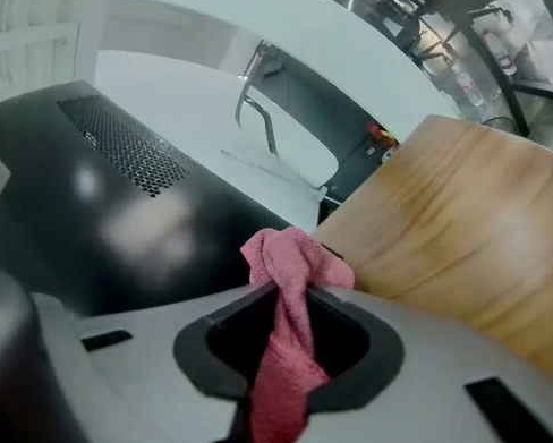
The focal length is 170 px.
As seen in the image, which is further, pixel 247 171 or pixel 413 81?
pixel 247 171

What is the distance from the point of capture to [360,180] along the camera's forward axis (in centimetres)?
104.1

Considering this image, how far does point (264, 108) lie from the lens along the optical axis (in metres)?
0.931

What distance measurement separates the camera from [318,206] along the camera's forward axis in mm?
1443

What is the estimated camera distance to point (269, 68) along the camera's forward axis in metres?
0.738

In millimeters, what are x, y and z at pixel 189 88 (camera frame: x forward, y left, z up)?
(1543, 1053, 1518)

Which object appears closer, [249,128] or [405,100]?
[405,100]

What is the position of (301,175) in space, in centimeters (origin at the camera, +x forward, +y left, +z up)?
(123.6, -19.0, 34.8)

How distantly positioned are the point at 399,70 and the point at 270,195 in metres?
1.035

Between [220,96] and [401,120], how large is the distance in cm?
220.5

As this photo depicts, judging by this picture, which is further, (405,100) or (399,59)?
(405,100)

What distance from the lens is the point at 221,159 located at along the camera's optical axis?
1.166 metres

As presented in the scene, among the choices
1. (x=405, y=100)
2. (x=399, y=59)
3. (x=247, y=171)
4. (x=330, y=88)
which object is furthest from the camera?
(x=247, y=171)

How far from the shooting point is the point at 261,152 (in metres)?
1.459

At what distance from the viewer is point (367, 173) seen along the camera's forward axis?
98.6 centimetres

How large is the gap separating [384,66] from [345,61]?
0.411 feet

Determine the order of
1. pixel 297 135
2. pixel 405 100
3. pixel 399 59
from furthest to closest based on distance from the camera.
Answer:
1. pixel 297 135
2. pixel 405 100
3. pixel 399 59

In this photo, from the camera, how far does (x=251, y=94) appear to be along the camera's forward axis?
0.890 meters

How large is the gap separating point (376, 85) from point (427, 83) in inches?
6.50

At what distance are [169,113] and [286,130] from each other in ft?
3.351

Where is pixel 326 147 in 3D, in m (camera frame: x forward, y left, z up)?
(0.975, -0.315, 0.458)

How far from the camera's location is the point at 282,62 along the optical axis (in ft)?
2.292

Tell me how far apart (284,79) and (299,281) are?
1.061m
